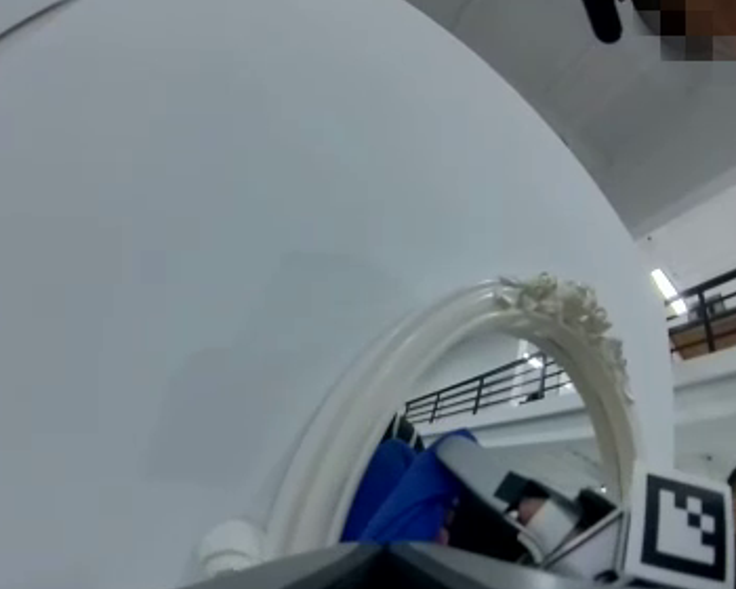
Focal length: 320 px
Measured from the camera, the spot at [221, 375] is two hundred fifty-one millimetres away.
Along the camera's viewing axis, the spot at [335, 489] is two hundred ten millimetres out.
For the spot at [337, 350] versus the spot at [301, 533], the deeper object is the spot at [337, 350].
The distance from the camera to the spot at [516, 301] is three hundred sixty-four millimetres.
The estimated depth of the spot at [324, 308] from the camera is three hundred ten millimetres.
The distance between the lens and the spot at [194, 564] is one hundred sixty-five millimetres.
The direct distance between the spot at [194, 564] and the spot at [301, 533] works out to ninety-one millimetres.
